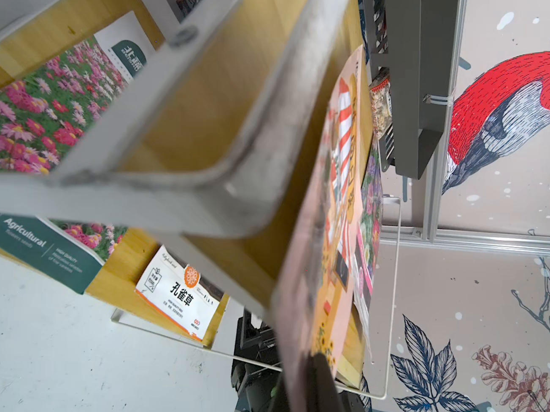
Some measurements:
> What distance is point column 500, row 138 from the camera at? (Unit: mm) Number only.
512
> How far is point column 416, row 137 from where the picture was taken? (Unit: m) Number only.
0.365
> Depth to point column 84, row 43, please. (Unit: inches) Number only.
8.2
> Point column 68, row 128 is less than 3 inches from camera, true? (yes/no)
No.
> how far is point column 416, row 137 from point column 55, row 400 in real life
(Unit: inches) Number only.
21.0
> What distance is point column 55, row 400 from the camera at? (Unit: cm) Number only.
35.9
